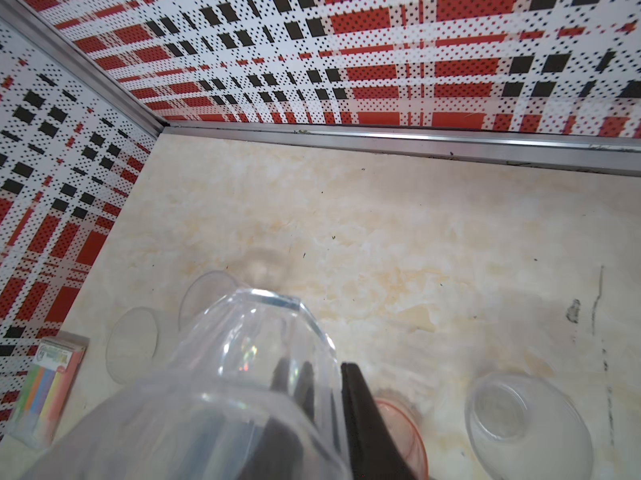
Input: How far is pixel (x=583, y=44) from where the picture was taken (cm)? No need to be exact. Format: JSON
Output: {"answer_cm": 26}
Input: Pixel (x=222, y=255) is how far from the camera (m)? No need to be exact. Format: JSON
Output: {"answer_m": 0.43}
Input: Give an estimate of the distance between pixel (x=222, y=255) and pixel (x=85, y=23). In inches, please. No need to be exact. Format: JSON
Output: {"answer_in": 16}
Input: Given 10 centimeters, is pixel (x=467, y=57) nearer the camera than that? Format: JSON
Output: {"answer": false}
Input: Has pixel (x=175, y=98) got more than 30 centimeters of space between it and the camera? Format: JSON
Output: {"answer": true}
